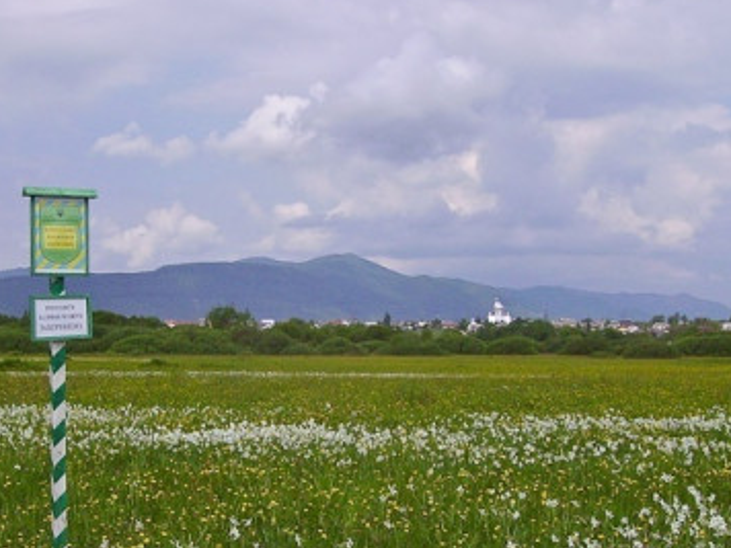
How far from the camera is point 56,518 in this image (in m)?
8.04

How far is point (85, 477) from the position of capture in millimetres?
12909

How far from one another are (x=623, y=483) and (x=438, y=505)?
313 centimetres

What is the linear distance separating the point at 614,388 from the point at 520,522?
2437 cm

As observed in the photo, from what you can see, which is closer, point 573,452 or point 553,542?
point 553,542

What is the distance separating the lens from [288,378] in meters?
40.7

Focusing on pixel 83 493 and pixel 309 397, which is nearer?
pixel 83 493

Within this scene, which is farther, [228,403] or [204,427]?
[228,403]

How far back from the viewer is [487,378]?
42.9 m

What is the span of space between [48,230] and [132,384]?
2643 cm

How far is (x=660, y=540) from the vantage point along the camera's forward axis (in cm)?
893

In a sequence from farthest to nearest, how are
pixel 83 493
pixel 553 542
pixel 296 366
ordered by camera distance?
pixel 296 366 > pixel 83 493 > pixel 553 542

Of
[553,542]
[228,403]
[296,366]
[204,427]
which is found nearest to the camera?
[553,542]

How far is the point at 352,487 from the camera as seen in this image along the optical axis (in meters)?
11.8

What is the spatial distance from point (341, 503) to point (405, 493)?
119cm

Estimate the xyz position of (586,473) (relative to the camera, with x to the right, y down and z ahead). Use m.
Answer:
(3.04, 2.76, 13.54)

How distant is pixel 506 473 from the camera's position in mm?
12806

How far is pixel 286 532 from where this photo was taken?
30.6ft

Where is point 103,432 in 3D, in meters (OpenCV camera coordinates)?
(-4.82, 2.91, 17.53)

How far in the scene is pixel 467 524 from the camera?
9.86 meters

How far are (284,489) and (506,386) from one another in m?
23.6

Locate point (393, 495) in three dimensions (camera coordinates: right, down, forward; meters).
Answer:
(0.32, 2.59, 11.32)

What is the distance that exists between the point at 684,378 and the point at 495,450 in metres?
31.1
